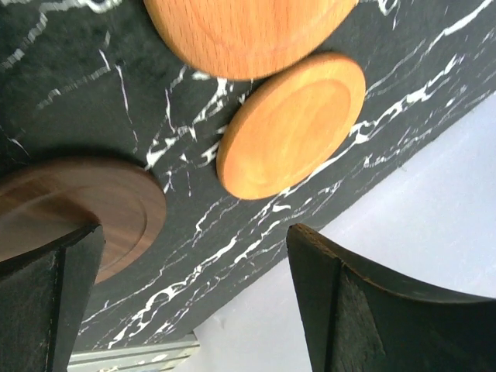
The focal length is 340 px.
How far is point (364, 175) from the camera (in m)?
0.289
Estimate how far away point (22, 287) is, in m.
0.087
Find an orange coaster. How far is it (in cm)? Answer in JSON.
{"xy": [294, 120], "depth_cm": 16.4}
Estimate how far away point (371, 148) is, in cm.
25.4
